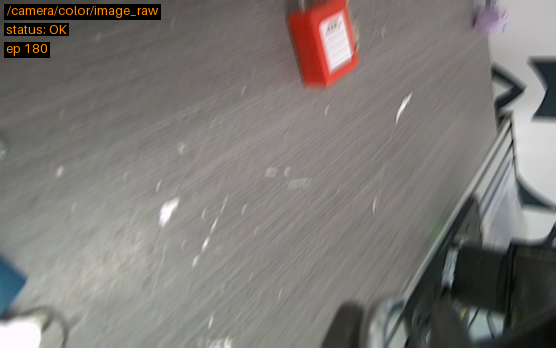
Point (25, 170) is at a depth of 7.3 inches.
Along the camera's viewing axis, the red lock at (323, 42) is 10.3 inches out.
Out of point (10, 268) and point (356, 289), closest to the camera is point (10, 268).
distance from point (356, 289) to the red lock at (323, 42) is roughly 7.4 inches
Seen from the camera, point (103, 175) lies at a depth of 8.0 inches.
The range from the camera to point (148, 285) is 8.9 inches.
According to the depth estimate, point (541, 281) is 15.0 inches from the camera.
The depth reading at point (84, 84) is 7.6 inches.
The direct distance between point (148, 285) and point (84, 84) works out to 3.5 inches.
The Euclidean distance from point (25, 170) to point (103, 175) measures 1.0 inches.
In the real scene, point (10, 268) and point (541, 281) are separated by 15.5 inches, point to point.
